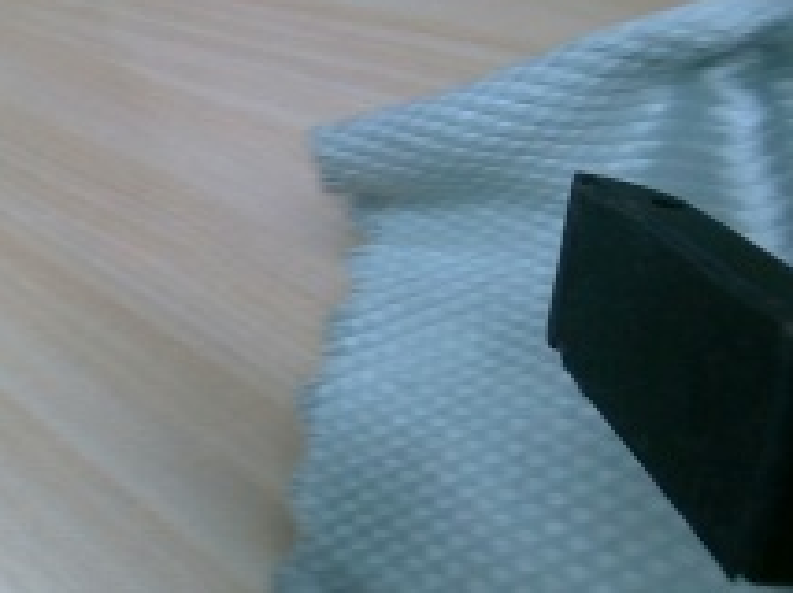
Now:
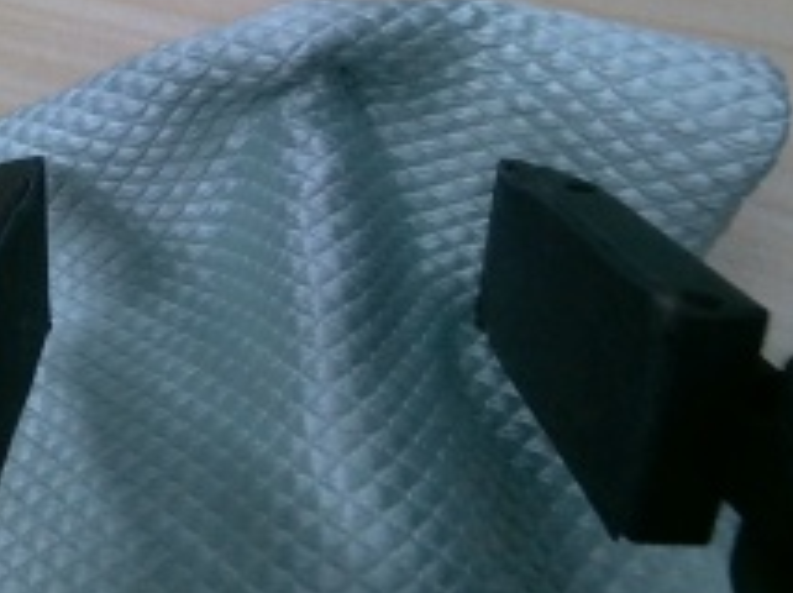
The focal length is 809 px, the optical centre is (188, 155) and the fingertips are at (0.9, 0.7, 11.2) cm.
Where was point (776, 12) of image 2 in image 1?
out of view
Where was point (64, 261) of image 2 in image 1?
[486, 213]
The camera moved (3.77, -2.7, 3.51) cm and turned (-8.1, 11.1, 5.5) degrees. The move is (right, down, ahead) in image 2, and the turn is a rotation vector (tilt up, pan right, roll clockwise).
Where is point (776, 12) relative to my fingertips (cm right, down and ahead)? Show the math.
In image 1: out of view, so can't triangulate
Depth by eye ≈ 12.1 cm
Right of the camera = (x - centre x) * depth / focal length = (776 - 188) * 12.1 / 809 = 8.8 cm
Down from the camera = (y - centre y) * depth / focal length = (12 - 155) * 12.1 / 809 = -2.1 cm
From the fingertips = (right, down, depth) - fingertips = (8.8, -2.1, 12.1) - (0.9, 0.7, 11.2) = (7.9, -2.8, 0.9) cm
Would closing now pinch that exact spot? no
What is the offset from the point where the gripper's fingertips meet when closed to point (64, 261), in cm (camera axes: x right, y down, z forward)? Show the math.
In image 1: (486, 213)
Lens distortion: small
Without the rotation = (486, 213) rotated by (8.1, -11.1, -5.5) degrees = (317, 78)
Shift in x = 317 - 64 = 253 px
Pixels from centre = 317 - 188 = 129 px
Depth = (focal length * move right - pixels from centre * move ahead) / shift = (809 * 3.77 - 129 * 3.51) / 253 = (3049.93 - 452.79) / 253 = 2597.14 / 253 = 10.3 cm
Right of the camera = (x - centre x) * depth / focal length = (64 - 188) * 10.3 / 809 = -1.6 cm
Down from the camera = (y - centre y) * depth / focal length = (261 - 155) * 10.3 / 809 = 1.3 cm
From the fingertips = (right, down, depth) - fingertips = (-1.6, 1.3, 10.3) - (0.9, 0.7, 11.2) = (-2.5, 0.6, -0.9) cm
Would closing now pinch that exact spot? maybe
